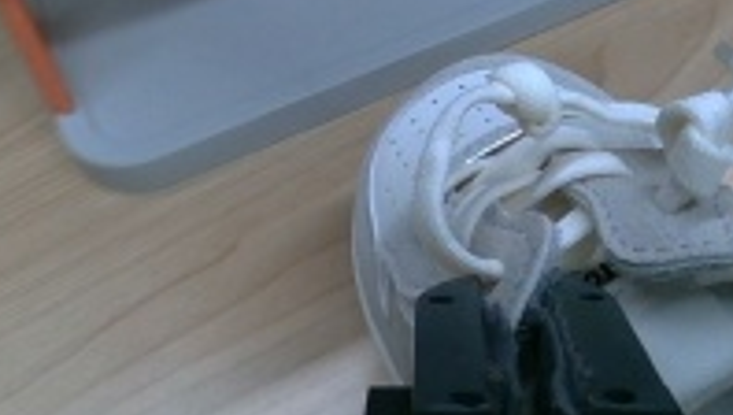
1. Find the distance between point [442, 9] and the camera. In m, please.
around 0.27 m
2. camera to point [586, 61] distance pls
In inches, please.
around 10 in
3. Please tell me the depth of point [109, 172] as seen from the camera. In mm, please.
around 240 mm
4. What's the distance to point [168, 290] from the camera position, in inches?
around 9 in
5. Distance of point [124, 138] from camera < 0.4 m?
yes
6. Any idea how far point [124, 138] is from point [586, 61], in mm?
around 147 mm
